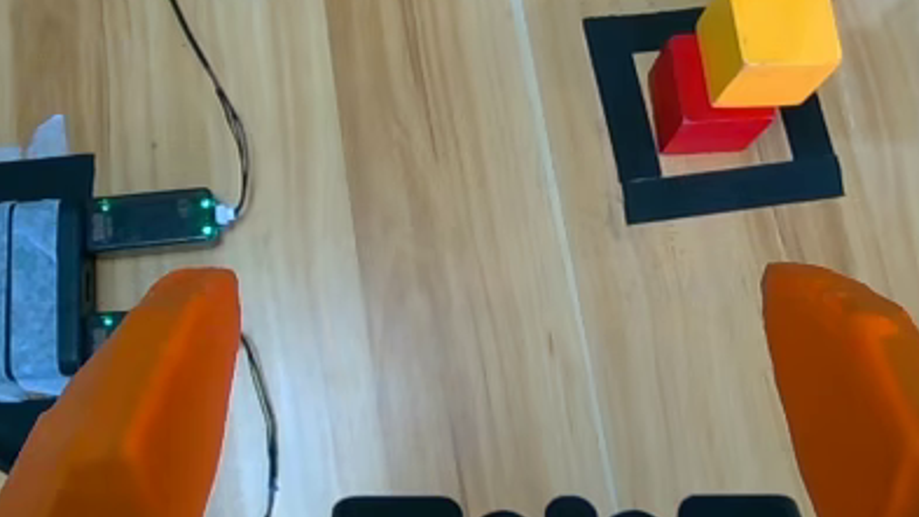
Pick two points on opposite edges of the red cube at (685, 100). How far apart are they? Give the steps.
Physical size ~ 5.4 cm
Endpoints: (650, 68), (740, 150)
Size in the image = sqrt((740 - 650)**2 + (150 - 68)**2) = 122 px
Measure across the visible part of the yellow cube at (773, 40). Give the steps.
Physical size ~ 5.3 cm
Endpoints: (700, 40), (838, 40)
Size in the image = 838 - 700 = 138 px
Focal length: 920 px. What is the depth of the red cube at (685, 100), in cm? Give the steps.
Depth = focal length * physical size / size in the image = 920 * 5.4 / 122 = 40.7 cm
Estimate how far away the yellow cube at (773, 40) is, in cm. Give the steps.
Depth = focal length * physical size / size in the image = 920 * 5.3 / 138 = 35.3 cm
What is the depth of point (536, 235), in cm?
40.4
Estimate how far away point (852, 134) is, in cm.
42.4
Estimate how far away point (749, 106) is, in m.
0.375
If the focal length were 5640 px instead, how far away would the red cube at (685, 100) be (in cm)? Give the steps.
Depth = focal length * physical size / size in the image = 5640 * 5.4 / 122 = 249.6 cm
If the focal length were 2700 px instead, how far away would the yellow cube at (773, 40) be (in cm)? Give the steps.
Depth = focal length * physical size / size in the image = 2700 * 5.3 / 138 = 103.7 cm
